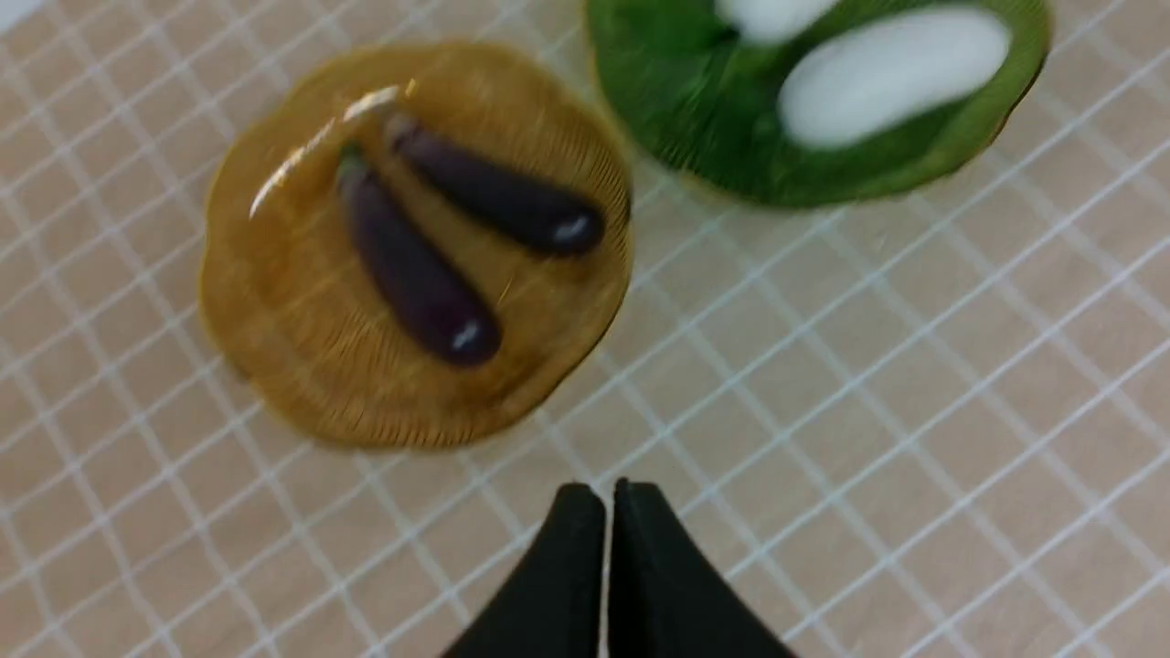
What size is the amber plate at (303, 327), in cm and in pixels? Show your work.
Real size ≈ 23.5 cm
Opposite edges: (263, 397), (567, 93)
Size in pixels = √((567 - 263)² + (397 - 93)²) = 430 px
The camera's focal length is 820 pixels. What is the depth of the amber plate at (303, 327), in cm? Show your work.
Depth = focal length × real size / size in pixels = 820 × 23.5 / 430 = 44.8 cm
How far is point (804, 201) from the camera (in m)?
0.44
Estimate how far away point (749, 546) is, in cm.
41.8
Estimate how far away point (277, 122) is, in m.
0.48
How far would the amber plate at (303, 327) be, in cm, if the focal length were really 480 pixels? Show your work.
Depth = focal length × real size / size in pixels = 480 × 23.5 / 430 = 26.2 cm
